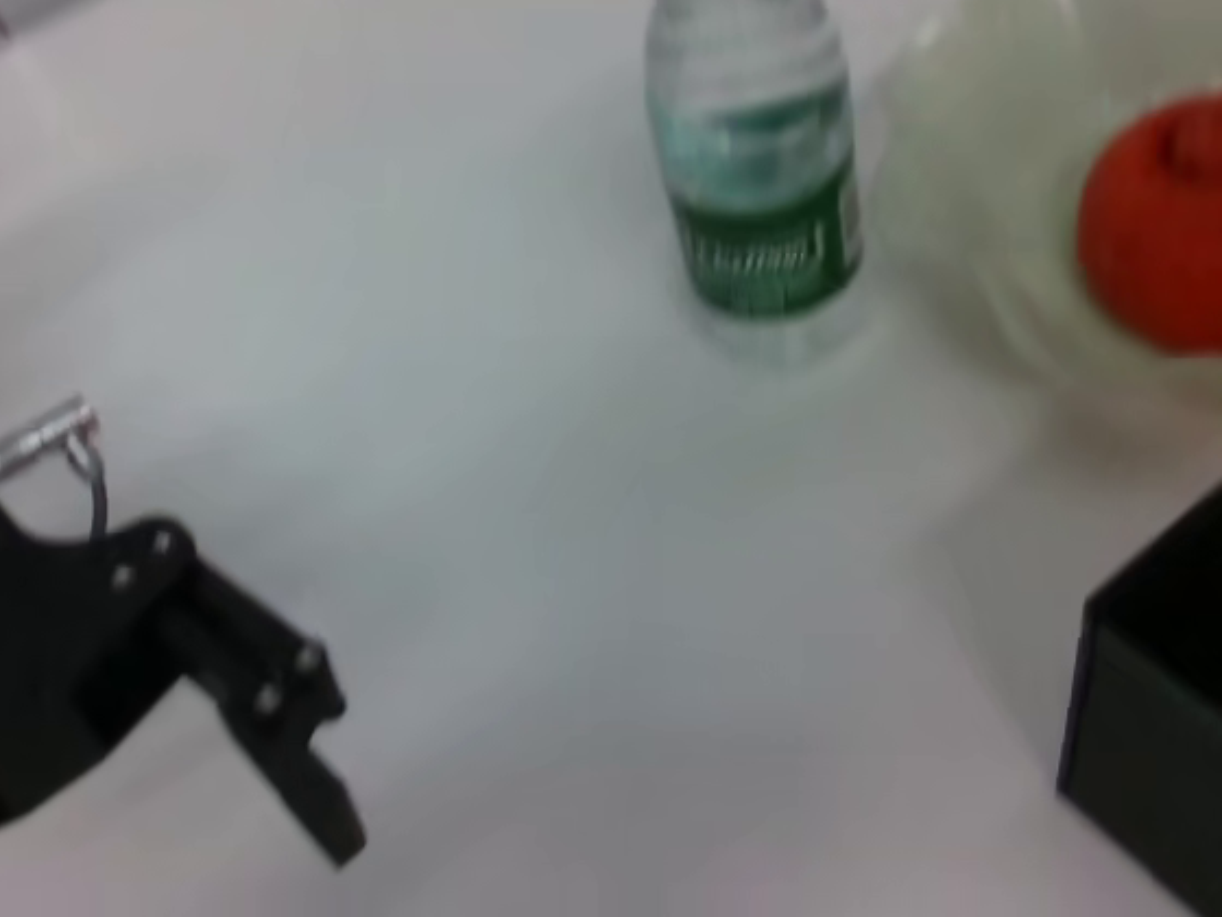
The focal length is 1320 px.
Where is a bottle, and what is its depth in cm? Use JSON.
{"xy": [756, 151], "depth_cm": 38.5}
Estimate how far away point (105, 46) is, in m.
0.70
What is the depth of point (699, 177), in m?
0.40
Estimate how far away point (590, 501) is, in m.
0.44
